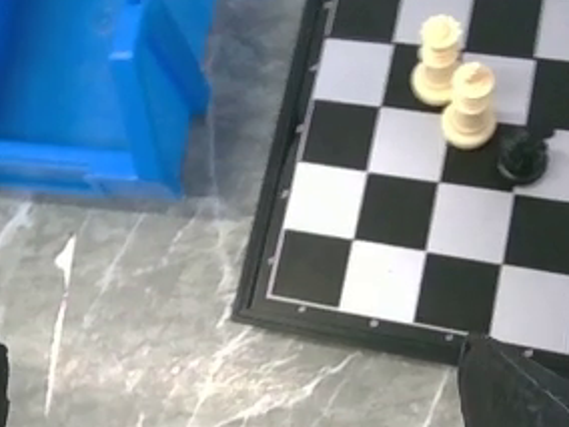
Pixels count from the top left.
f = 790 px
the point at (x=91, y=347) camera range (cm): 41.5
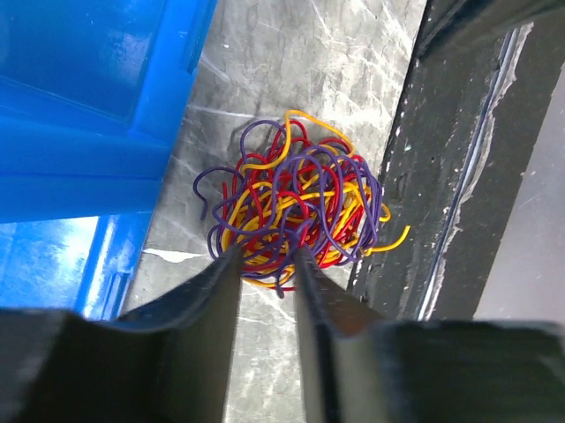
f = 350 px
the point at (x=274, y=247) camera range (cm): 15.3
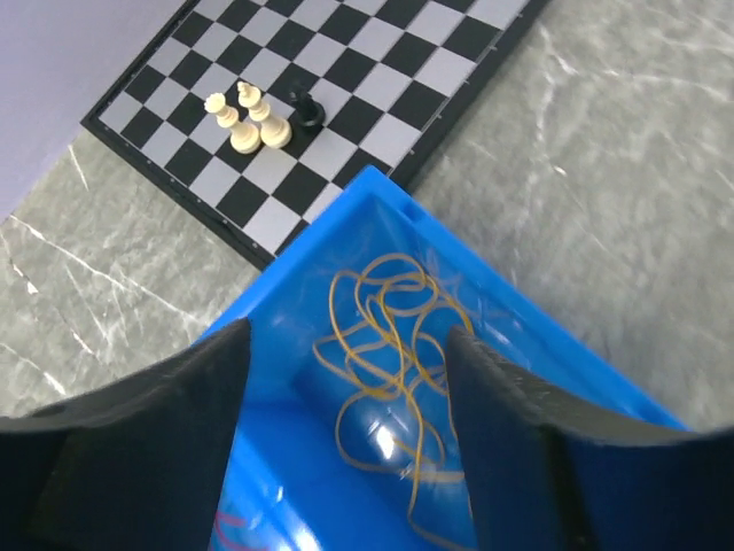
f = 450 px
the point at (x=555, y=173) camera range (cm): 32.8
